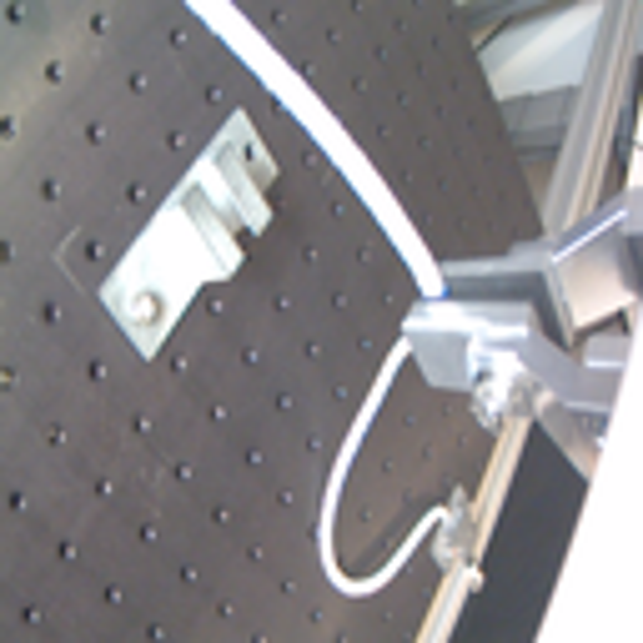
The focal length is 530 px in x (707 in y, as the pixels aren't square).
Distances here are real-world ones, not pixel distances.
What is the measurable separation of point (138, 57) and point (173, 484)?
142 millimetres

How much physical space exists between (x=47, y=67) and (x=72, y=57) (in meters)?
0.011

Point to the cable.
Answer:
(339, 153)

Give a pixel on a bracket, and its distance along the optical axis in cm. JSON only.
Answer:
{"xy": [188, 228], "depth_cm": 20.9}

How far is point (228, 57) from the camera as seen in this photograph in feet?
0.790

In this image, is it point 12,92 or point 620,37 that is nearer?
point 12,92

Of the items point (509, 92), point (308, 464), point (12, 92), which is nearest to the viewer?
point (12, 92)

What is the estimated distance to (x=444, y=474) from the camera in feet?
1.124

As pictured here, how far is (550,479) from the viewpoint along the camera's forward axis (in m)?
0.442

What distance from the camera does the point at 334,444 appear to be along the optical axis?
0.284m

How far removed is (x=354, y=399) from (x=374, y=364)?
0.021m

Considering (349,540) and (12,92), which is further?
(349,540)

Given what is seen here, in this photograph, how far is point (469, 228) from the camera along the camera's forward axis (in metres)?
0.353

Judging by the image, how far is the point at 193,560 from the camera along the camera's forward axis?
0.235 m

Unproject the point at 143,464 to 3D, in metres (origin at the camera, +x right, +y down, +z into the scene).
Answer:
(-0.076, 0.045, 0.220)

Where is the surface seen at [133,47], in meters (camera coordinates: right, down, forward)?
(-0.081, -0.091, 0.212)

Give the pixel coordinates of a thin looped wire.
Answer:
[329,514]

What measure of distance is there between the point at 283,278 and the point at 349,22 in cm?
11.9

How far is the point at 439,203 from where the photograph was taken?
0.333 m

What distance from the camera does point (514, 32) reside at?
1.045 metres
